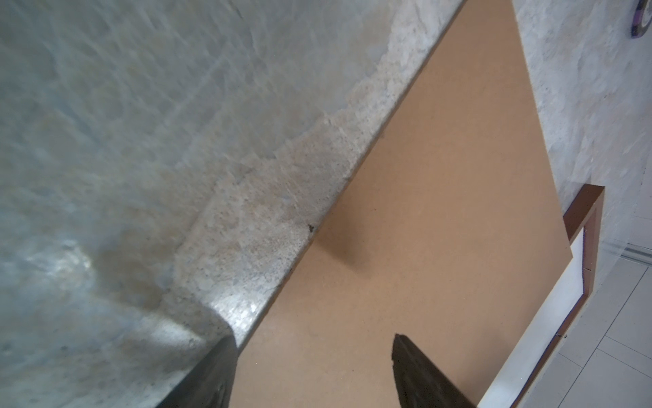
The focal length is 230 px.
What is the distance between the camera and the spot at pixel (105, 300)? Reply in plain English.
I'd say 6.7 cm.
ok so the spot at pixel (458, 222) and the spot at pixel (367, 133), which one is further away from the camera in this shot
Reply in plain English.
I'd go with the spot at pixel (458, 222).
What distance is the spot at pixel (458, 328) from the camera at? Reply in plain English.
Depth: 18.3 cm.
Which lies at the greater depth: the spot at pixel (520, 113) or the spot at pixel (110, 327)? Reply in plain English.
The spot at pixel (520, 113) is the more distant one.
